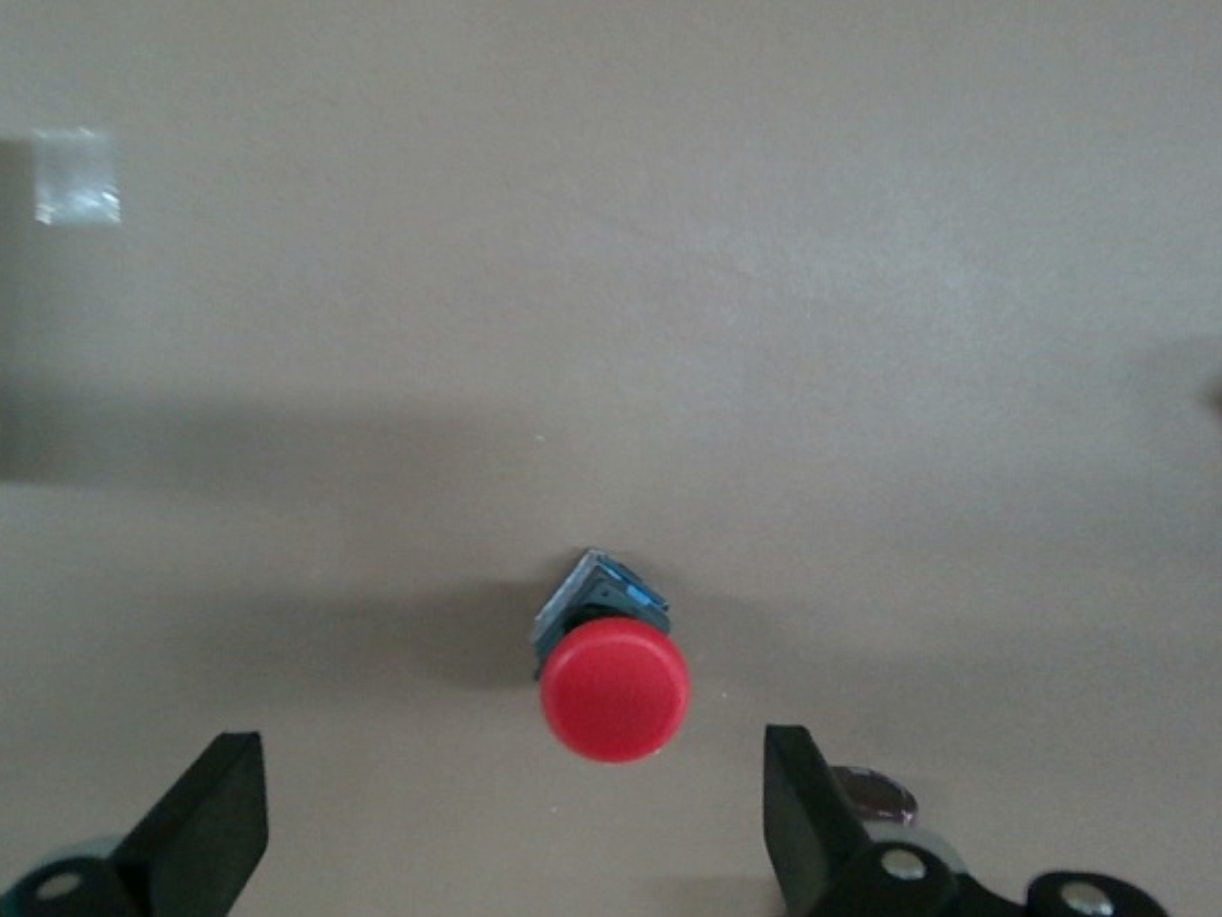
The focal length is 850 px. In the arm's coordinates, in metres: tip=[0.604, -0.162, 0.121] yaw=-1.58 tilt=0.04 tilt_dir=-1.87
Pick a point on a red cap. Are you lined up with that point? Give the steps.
Red cap: pixel (614, 688)
Spot straight below the gripper: (527, 574)
Offset right in the picture ≈ 0.023 m
Offset up in the picture ≈ -0.010 m
Picture right, in the arm's axes = (cos(yaw), sin(yaw)) = (cos(-1.58), sin(-1.58)) = (-0.009, -1.000)
Picture up, in the arm's axes = (-sin(yaw), cos(yaw)) = (1.000, -0.009)
Move = offset right × picture right + offset up × picture up = 0.023 × (-0.009, -1.000) + (-0.010) × (1.000, -0.009) = (-0.010, -0.023) m
New position = tip + move = (0.604, -0.162) + (-0.010, -0.023) = (0.594, -0.185) m
Distance to move = √((-0.010)² + (-0.023)²) = 0.025 m
Lined up (within 0.02 m)? 0.025 ≥ 0.02, so no
